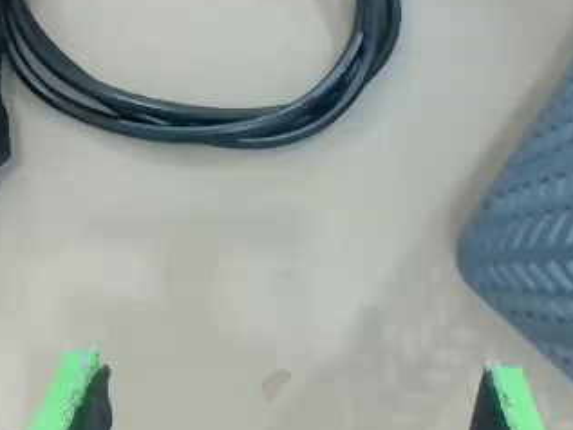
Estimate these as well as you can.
Say which is more distant from the camera: the spot at pixel <47, 168> or the spot at pixel <568, 188>.
A: the spot at pixel <47, 168>
B: the spot at pixel <568, 188>
Answer:
A
the spot at pixel <225, 152> or the spot at pixel <85, 398> nearer to camera
A: the spot at pixel <225, 152>
B: the spot at pixel <85, 398>
Answer:
B
Quick one: depth of the spot at pixel <313, 38>?
A: 26.2 centimeters
B: 13.4 centimeters
Answer:
A
What is the depth value of the spot at pixel <384, 373>?
A: 13.4 centimeters
B: 25.5 centimeters
Answer:
B
How far apart are the spot at pixel <384, 373> and the spot at pixel <333, 345> in real space, point to point?
Answer:
2.4 centimeters
How far would I have to move to get from the spot at pixel <225, 152> to the spot at pixel <568, 188> in a straight line?
A: 6.8 centimeters
B: 12.8 centimeters
C: 45.3 centimeters
D: 24.1 centimeters
Answer:
B
What depth would a depth sensor at the camera report for the spot at pixel <333, 345>?
A: 84.5 centimeters
B: 25.3 centimeters
C: 46.2 centimeters
Answer:
B
